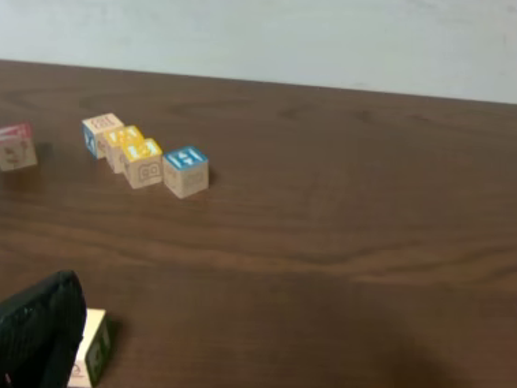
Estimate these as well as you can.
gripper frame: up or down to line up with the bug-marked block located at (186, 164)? down
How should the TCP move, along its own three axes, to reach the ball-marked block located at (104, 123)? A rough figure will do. 18 cm to the left, 9 cm down and 32 cm forward
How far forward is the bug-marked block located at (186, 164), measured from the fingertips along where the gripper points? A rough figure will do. about 26 cm
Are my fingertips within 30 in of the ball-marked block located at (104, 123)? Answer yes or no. yes
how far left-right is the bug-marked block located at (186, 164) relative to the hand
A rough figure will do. 9 cm to the left
